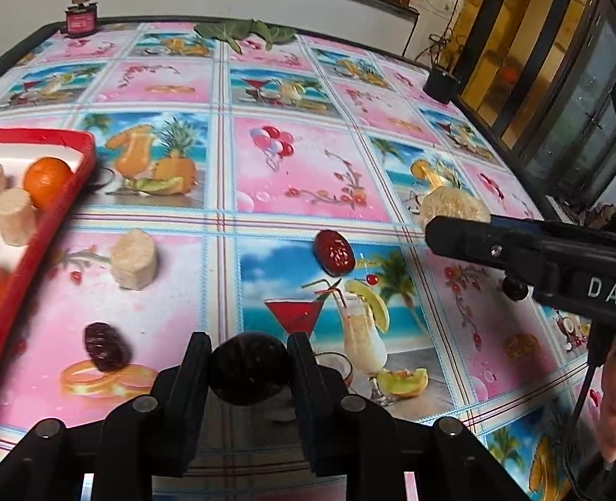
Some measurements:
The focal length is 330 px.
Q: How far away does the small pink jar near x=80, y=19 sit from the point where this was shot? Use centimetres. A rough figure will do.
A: 35 centimetres
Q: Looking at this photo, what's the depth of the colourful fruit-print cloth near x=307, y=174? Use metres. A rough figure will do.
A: 0.27 metres
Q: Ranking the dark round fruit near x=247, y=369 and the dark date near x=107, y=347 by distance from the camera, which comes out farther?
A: The dark date
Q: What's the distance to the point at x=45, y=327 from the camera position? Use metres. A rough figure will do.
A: 0.13 metres
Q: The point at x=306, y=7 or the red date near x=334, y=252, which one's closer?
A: The red date near x=334, y=252
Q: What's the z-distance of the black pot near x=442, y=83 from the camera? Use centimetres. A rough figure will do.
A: 52 centimetres
